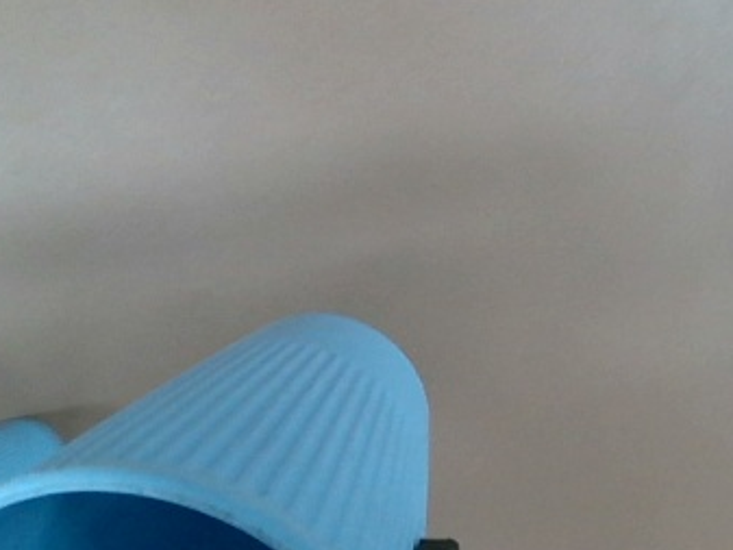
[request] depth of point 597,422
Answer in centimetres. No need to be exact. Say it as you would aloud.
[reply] forty-eight centimetres
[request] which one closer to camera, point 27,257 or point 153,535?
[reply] point 153,535
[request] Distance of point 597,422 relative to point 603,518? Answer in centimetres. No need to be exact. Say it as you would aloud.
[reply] six centimetres
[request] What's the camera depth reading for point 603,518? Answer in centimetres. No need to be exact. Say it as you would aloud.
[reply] forty-nine centimetres
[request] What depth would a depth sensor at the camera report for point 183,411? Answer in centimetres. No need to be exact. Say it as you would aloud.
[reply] fourteen centimetres
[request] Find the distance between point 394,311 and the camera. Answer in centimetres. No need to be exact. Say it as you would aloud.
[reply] forty-nine centimetres
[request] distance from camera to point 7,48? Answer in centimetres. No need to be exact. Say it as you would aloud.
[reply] fifty-one centimetres
